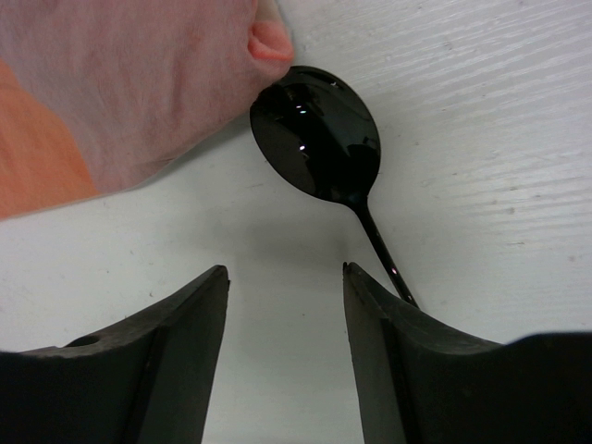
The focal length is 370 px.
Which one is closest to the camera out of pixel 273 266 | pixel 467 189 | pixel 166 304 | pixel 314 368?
pixel 166 304

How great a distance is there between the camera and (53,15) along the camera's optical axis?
0.367 feet

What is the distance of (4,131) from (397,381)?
0.559 ft

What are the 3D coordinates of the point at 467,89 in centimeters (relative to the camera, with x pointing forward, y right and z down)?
(11.8, 5.5, -4.4)

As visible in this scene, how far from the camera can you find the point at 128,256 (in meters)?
0.176

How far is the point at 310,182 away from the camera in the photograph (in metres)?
0.128

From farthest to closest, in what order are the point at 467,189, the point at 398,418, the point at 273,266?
1. the point at 273,266
2. the point at 467,189
3. the point at 398,418

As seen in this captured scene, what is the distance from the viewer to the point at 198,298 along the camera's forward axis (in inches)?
4.24

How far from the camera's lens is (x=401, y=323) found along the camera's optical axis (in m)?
0.085

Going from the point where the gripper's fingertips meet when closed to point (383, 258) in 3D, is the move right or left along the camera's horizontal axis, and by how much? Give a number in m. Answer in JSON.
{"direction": "right", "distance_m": 0.040}

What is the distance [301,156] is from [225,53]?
42mm

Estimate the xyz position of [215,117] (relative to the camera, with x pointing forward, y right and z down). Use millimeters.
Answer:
(110, -25, -32)

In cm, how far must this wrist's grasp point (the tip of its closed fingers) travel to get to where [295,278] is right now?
1.6

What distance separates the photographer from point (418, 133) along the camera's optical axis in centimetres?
12.7

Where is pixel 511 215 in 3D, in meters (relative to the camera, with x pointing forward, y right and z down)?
(0.133, 0.078, -0.003)

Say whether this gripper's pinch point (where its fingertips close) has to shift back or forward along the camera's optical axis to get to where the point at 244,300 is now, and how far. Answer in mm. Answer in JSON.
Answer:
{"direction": "forward", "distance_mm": 25}

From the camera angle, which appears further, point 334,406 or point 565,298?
point 334,406

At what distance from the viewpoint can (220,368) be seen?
0.651 feet

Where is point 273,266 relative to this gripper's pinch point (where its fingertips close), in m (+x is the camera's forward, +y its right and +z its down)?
(0.014, -0.006, 0.000)

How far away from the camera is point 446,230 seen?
0.460 feet

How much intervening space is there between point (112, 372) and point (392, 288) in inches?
4.71

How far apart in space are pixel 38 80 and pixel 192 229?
78 mm

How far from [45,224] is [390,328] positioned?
0.175 meters

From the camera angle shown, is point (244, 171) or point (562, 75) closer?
point (562, 75)

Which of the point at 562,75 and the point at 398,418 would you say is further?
the point at 562,75

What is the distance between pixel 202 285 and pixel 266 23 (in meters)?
0.081

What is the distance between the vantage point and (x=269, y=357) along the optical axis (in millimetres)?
188
